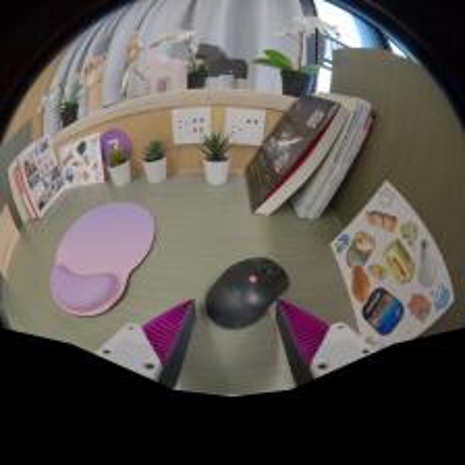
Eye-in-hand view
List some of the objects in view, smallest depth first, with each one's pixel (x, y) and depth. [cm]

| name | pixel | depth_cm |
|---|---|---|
| black computer mouse | [248, 289] | 17.9 |
| purple mouse pad | [96, 256] | 23.0 |
| black hardcover book | [304, 123] | 25.3 |
| white power outlet | [187, 125] | 35.1 |
| small potted succulent | [216, 165] | 35.5 |
| small potted succulent | [154, 154] | 35.8 |
| small potted succulent | [119, 165] | 36.1 |
| white power outlet | [243, 127] | 36.3 |

